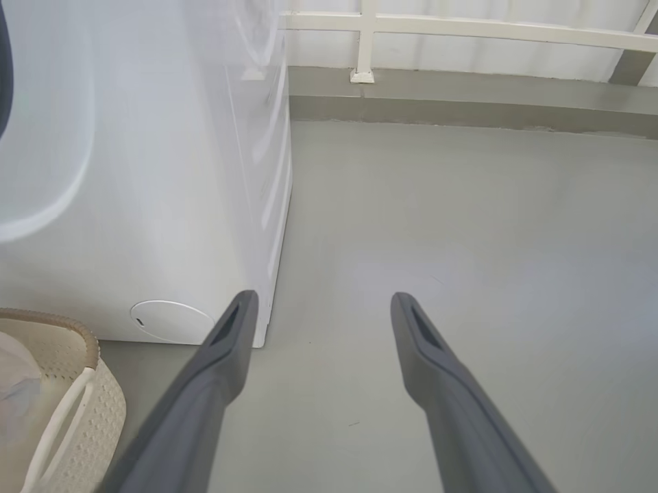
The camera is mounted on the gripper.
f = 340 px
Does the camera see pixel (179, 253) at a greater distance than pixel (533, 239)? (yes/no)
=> No.
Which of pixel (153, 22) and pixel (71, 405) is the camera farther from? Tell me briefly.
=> Probably pixel (71, 405).
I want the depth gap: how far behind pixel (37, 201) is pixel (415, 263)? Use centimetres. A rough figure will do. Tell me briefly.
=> Around 30 centimetres deeper.
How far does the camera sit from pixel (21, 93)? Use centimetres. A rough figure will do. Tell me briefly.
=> 23 centimetres, roughly.
